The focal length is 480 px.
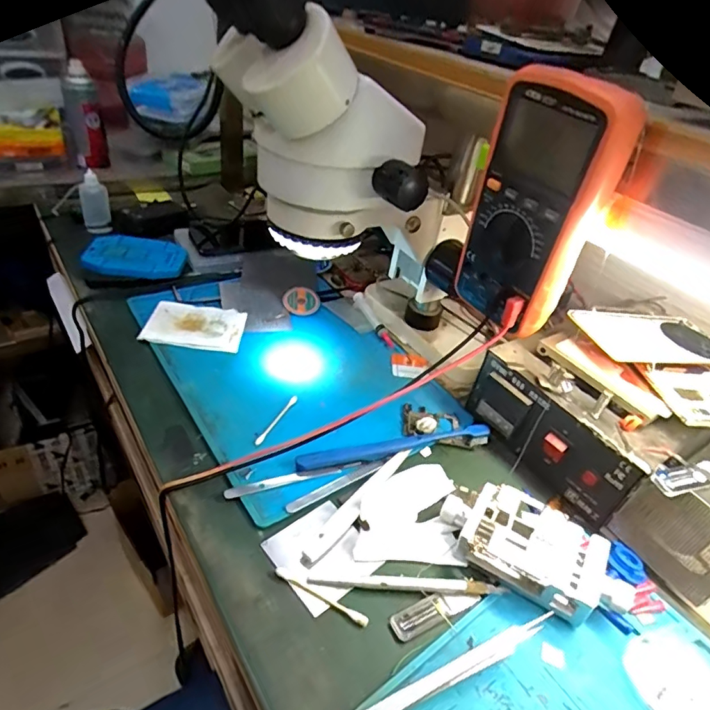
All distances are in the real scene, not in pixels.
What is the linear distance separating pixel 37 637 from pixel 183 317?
847 mm

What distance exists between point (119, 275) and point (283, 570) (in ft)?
1.394

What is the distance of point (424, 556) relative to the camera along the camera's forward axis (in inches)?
14.74

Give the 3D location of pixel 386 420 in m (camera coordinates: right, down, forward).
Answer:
(0.031, 0.065, 0.483)

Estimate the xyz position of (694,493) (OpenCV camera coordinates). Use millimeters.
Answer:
(239, 98, 342)

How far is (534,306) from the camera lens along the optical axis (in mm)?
367

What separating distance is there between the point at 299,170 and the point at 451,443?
0.281 m

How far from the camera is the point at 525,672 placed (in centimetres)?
31.5

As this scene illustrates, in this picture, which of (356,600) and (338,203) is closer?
(356,600)

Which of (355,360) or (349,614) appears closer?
(349,614)

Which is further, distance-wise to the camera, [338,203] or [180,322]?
[180,322]

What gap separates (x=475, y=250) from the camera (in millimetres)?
395

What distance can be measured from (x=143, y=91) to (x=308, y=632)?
2.853 ft

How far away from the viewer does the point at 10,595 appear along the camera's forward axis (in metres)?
0.994

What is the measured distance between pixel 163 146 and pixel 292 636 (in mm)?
787

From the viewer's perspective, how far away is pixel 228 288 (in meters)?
0.621

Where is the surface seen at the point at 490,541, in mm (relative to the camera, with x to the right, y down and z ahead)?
(101, 139, 359)

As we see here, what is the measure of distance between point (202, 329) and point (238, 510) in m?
0.239

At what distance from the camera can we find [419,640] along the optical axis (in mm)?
324

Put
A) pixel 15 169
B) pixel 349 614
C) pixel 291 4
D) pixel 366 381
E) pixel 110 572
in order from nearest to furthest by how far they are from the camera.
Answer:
pixel 291 4, pixel 349 614, pixel 366 381, pixel 15 169, pixel 110 572

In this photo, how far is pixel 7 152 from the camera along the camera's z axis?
0.718 meters

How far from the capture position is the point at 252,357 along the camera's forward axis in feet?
1.755

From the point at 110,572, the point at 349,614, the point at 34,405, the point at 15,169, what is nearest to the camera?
the point at 349,614
